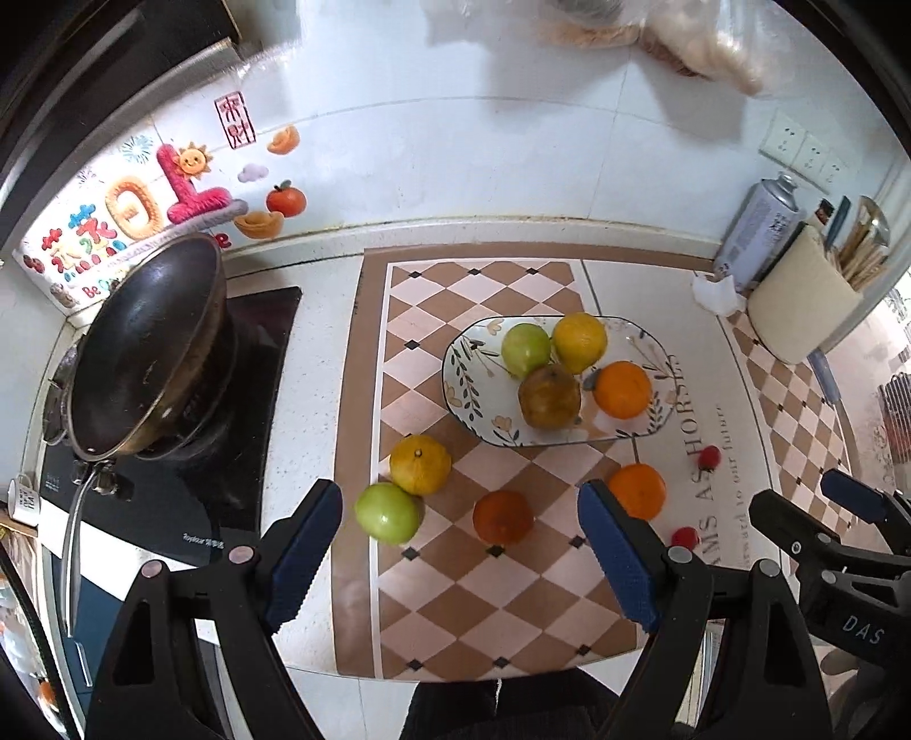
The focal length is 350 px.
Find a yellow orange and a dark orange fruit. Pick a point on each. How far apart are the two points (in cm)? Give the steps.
Yellow orange: at (420, 464), depth ≈ 29.8 cm
Dark orange fruit: at (503, 517), depth ≈ 27.9 cm
Gap across the image ≈ 8.2 cm
Depth gap = 29.8 - 27.9 = 1.9 cm
Straight-line distance = sqrt(gap across the image^2 + depth gap^2) = sqrt(8.2^2 + 1.9^2) = 8.4 cm
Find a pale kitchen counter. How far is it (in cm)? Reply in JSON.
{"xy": [319, 365], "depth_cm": 40.8}
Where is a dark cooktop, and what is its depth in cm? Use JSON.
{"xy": [171, 513], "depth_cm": 31.1}
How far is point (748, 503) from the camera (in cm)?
31.0
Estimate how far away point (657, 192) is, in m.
0.402
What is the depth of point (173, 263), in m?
0.335
